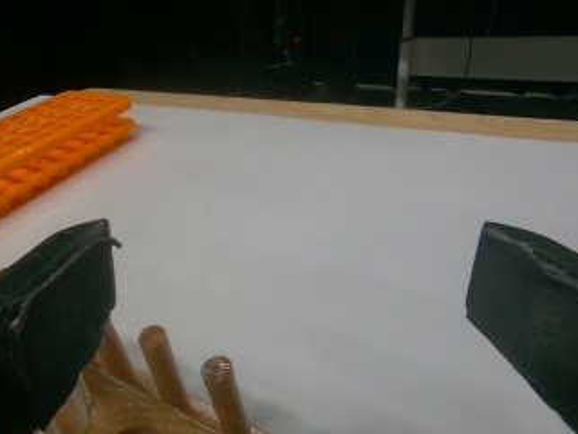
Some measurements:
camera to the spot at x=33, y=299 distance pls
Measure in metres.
I'd estimate 0.057 metres.

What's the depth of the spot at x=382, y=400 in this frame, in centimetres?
I'd estimate 19.1 centimetres.

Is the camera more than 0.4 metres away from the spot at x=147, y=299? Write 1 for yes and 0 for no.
0

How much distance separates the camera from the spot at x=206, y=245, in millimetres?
Roughly 292 millimetres from the viewpoint.

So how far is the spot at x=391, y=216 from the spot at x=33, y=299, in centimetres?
Somewhere around 27.3 centimetres.

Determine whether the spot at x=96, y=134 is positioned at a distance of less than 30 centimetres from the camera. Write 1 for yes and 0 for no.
0

